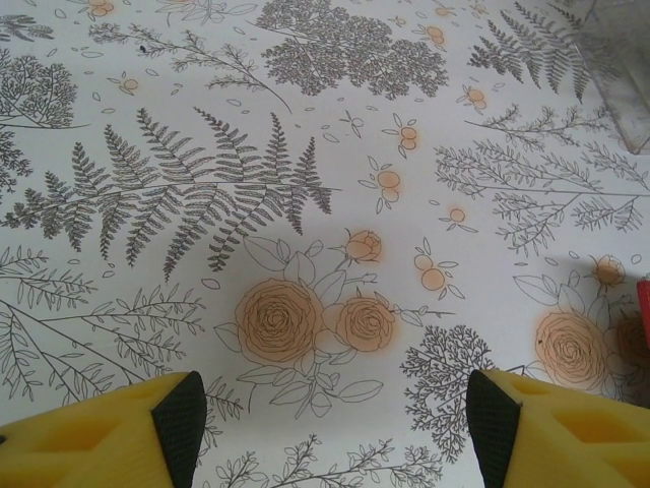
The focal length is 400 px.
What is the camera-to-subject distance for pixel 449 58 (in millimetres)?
270

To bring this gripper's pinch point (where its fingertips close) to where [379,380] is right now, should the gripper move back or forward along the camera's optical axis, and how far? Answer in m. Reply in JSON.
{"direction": "forward", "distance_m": 0.085}

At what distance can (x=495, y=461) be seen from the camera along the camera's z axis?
0.259ft

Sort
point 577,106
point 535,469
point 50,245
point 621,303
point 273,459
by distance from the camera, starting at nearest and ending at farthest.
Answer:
1. point 535,469
2. point 273,459
3. point 50,245
4. point 621,303
5. point 577,106

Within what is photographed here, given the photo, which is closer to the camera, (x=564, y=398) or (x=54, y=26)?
(x=564, y=398)

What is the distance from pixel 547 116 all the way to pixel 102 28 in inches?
11.37

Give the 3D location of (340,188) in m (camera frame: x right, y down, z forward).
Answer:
(0.007, -0.031, 0.217)

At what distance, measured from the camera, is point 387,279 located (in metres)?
0.199

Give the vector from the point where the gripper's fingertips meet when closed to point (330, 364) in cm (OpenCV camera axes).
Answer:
(-0.1, 2.0, 8.5)

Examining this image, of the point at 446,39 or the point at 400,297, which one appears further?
the point at 446,39

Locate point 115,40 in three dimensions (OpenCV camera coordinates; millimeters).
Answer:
(-129, -123, 236)

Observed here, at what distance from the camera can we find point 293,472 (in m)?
0.160

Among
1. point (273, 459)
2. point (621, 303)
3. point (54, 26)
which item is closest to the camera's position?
point (273, 459)

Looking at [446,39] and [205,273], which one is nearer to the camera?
[205,273]

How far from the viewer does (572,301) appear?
0.685ft

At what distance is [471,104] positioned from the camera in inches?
10.08

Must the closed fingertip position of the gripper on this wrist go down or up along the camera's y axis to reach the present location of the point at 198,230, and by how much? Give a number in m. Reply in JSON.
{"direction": "up", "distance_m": 0.041}

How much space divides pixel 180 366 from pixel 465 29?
28.9 cm

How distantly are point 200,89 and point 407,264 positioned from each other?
0.510ft

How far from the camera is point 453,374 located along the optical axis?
185mm

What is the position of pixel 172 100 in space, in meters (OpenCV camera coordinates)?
(-0.089, -0.082, 0.224)

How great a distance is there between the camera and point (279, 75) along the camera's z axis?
0.243m

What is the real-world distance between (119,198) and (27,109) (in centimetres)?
7.6

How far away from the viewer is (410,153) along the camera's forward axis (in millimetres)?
233

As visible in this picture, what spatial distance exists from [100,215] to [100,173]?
24 mm

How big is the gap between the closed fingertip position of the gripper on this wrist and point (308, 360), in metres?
0.087

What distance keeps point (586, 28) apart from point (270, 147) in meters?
0.274
